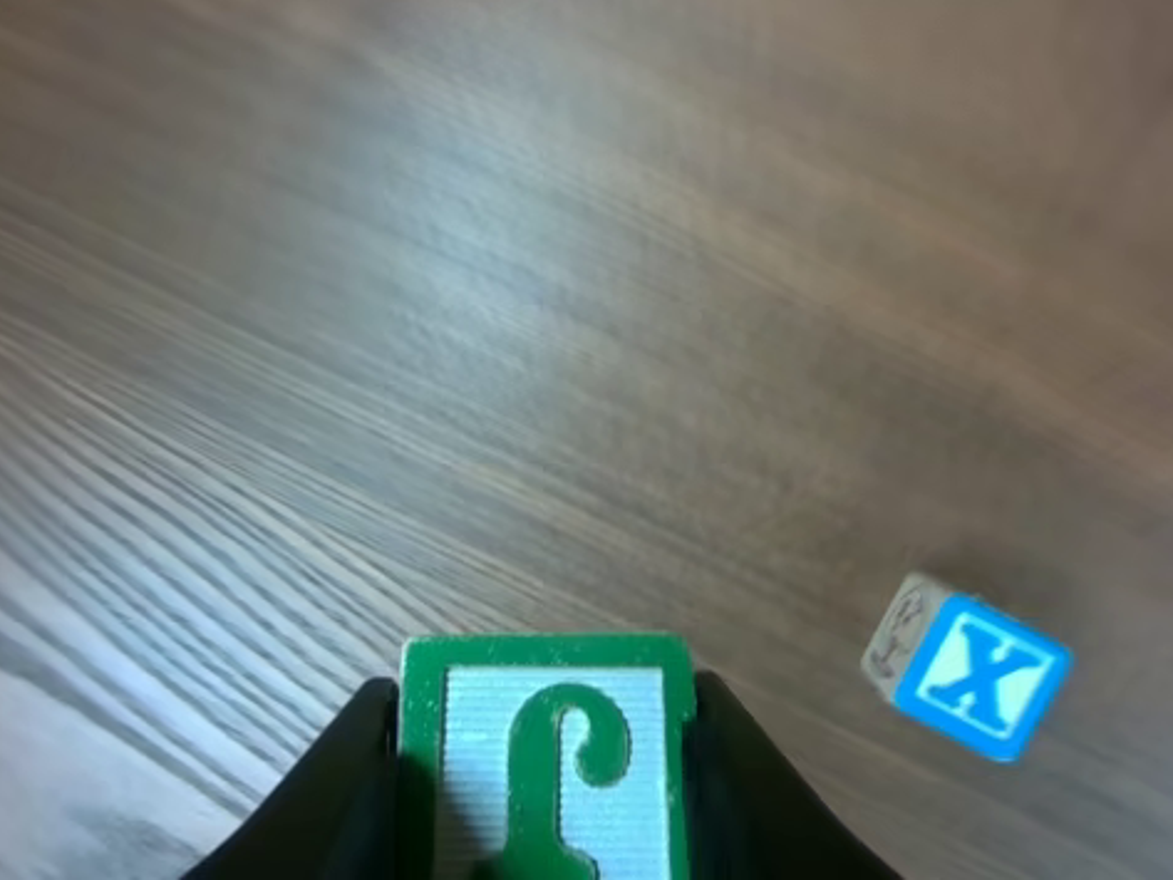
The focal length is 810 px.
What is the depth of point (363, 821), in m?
0.072
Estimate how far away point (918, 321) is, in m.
0.207
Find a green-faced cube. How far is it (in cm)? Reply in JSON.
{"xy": [546, 717], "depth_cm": 8.6}
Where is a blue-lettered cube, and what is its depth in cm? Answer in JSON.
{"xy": [965, 668], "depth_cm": 17.6}
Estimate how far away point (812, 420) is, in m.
0.212
